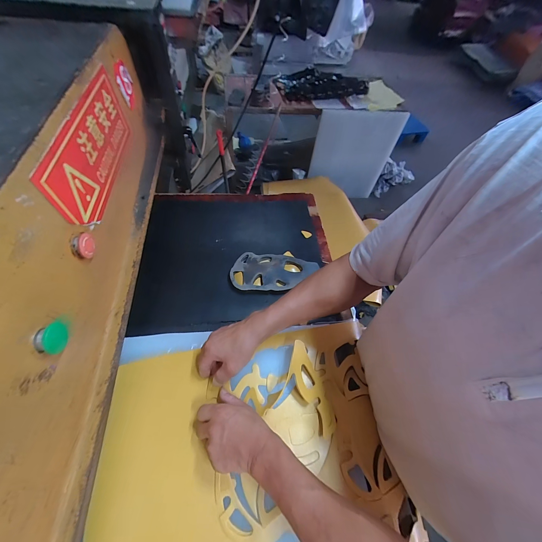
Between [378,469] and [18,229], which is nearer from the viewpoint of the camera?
[18,229]

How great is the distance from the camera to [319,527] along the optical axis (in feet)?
0.866

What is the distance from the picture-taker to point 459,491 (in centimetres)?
24.2

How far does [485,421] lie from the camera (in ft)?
0.702

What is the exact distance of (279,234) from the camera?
2.375ft

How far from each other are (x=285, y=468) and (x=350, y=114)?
1833mm

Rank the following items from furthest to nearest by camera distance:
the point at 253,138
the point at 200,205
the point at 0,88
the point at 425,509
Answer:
the point at 253,138
the point at 200,205
the point at 0,88
the point at 425,509

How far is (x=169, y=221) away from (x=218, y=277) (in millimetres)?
226

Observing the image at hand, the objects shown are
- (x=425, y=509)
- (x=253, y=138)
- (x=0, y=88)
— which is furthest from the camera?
(x=253, y=138)

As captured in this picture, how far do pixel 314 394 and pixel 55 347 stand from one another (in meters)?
0.418

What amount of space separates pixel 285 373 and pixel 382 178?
210.1 cm

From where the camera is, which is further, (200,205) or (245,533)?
(200,205)

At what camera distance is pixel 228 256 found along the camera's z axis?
2.199ft

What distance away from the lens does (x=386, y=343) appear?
0.357 m

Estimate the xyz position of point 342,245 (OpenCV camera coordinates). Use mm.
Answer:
(499, -182, 1692)

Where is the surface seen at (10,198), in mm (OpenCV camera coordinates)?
(-293, -82, 272)

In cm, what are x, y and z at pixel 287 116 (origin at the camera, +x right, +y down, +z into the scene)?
(11.5, -106.2, 166.4)

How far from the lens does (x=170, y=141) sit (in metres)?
0.845

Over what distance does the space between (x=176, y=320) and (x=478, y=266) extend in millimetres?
541

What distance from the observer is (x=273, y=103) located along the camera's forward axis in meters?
1.562

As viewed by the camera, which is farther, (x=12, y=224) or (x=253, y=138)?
(x=253, y=138)

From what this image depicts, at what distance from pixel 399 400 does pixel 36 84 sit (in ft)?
2.600

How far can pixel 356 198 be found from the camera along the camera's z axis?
2100 mm
